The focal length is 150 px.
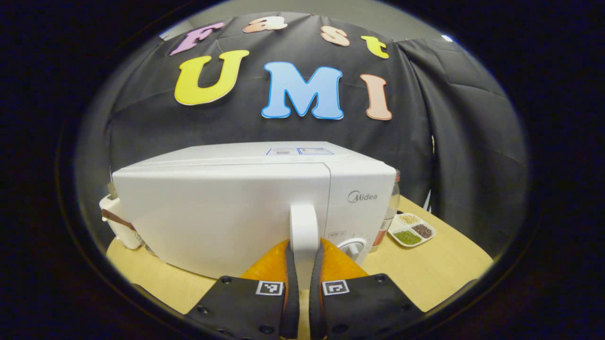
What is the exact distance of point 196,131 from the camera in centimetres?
45.9

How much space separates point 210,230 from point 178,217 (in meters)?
0.05

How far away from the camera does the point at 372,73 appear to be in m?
0.59

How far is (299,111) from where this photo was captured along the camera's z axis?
572 millimetres

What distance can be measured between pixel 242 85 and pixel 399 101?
824 millimetres

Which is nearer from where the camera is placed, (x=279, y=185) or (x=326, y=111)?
(x=279, y=185)

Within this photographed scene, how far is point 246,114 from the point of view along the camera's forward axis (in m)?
0.52

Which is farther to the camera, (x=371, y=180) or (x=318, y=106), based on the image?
(x=318, y=106)

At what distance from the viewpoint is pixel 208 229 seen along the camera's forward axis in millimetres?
138

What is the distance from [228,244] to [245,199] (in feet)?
0.26

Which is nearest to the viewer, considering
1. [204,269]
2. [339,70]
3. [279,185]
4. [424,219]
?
[279,185]

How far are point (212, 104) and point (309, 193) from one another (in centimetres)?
58.5

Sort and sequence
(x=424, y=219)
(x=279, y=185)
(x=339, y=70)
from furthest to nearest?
(x=339, y=70), (x=424, y=219), (x=279, y=185)

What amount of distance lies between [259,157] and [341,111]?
57.4cm

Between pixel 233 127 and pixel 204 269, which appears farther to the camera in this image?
pixel 233 127

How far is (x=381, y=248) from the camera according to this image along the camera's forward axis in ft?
1.06

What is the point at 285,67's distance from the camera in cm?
51.1

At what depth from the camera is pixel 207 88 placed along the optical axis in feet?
1.44

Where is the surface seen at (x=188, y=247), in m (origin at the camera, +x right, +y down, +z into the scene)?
(-0.164, 0.124, 0.145)

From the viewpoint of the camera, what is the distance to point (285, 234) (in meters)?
0.15

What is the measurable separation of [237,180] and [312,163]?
73mm

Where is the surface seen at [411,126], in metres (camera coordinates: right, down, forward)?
(0.649, -0.306, 0.677)

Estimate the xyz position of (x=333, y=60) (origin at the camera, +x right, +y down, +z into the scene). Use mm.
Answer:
(162, -640, 551)
